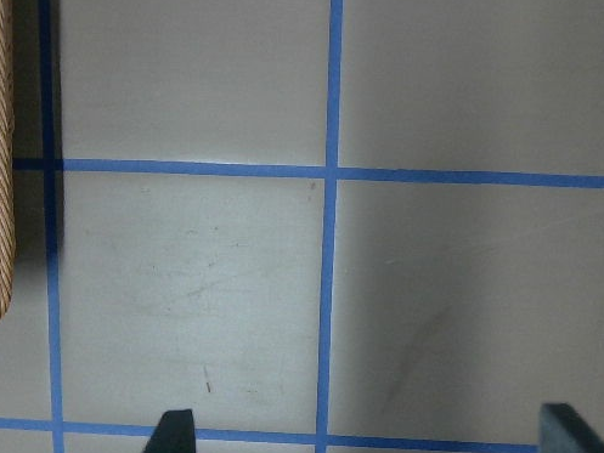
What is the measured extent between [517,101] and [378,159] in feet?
0.39

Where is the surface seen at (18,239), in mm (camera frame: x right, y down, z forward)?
(-244, 11, 494)

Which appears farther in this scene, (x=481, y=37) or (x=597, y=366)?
(x=597, y=366)

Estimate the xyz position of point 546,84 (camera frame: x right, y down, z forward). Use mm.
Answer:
(195, -114, 440)

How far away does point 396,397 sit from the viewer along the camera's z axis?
49.2cm

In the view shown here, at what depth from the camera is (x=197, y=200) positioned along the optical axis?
0.48 metres

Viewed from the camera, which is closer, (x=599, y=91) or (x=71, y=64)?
(x=599, y=91)

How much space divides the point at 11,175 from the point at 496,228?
388 mm

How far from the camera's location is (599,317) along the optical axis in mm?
467

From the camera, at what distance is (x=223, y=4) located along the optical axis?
0.45m

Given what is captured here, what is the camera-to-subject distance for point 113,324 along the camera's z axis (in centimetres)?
50.0

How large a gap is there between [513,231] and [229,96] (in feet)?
0.85

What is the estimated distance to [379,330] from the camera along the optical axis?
1.585ft

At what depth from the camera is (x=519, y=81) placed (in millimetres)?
441

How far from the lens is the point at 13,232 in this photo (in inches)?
17.60

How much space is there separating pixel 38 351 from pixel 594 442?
0.49 meters

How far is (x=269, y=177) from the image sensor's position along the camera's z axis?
0.47 meters

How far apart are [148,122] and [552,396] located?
0.41 meters

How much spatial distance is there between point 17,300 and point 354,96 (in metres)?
0.34

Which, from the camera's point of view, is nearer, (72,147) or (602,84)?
(602,84)

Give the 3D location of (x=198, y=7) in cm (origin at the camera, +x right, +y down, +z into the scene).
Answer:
(-8.3, -17.6, 45.2)
